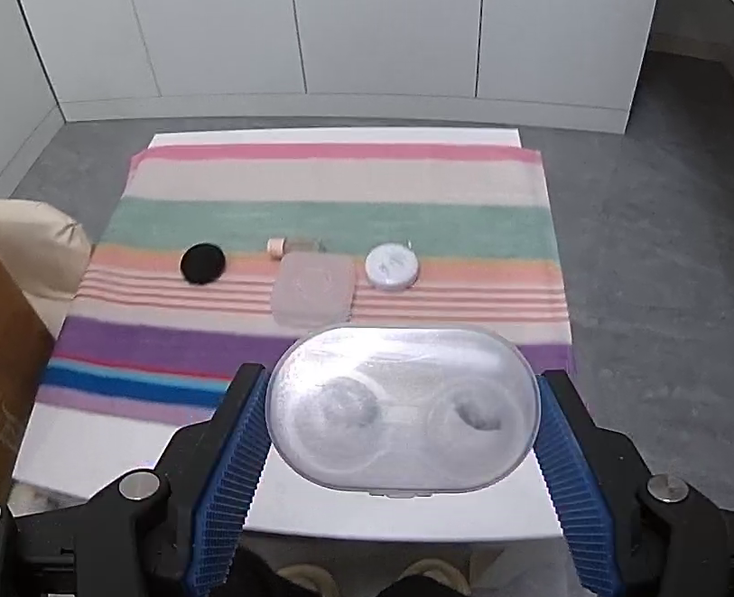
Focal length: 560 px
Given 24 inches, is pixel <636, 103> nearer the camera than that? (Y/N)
N
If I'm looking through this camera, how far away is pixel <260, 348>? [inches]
~21.9 inches
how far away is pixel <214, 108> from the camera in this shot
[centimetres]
~154.9 centimetres
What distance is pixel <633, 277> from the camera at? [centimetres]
~112.2 centimetres
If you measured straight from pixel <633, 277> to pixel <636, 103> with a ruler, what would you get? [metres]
~0.716 metres
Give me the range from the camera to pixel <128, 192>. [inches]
~27.9 inches
